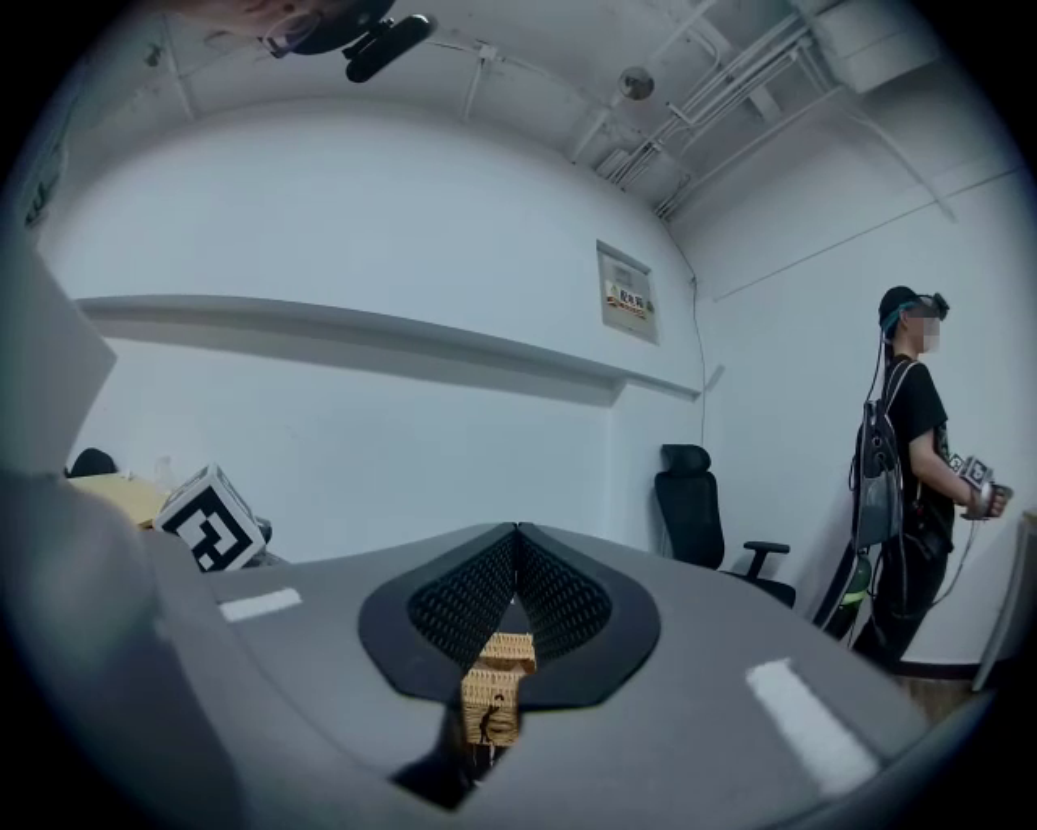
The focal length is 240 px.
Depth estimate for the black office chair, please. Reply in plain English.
The depth is 1023 mm.
